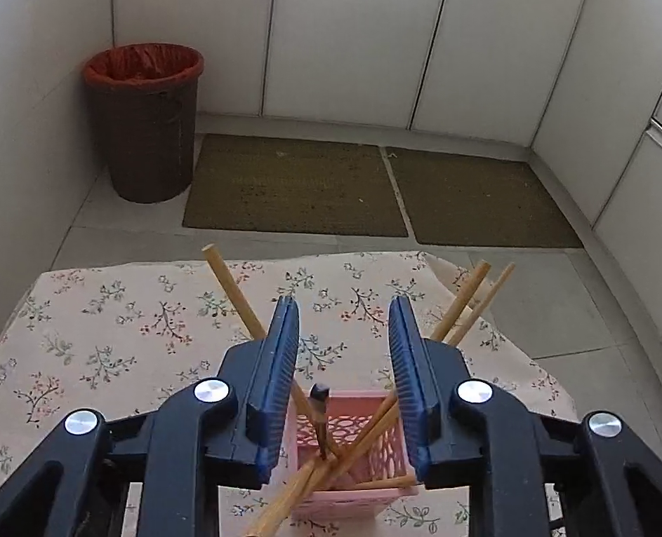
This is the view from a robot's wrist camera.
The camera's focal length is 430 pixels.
Input: depth of the pink basket at (351, 462)
I need it in centimeters. Tell me briefly.
Output: Seen from the camera, the pink basket at (351, 462) lies at a depth of 27 centimeters.
Input: is the floral-cloth table at (102, 343) more distant from the lens than the red-lined bin at (144, 125)
Reply YES or NO.
Output: NO
Input: From this vantage point, how far off is the point at (645, 430)? I need it in centimeters. Tell me briefly.
Output: The point at (645, 430) lies at roughly 64 centimeters from the camera.
Input: At what distance from the camera does the point at (625, 37) appear? I need it in centimeters. Tell me briefly.
Output: The point at (625, 37) is at a depth of 73 centimeters.
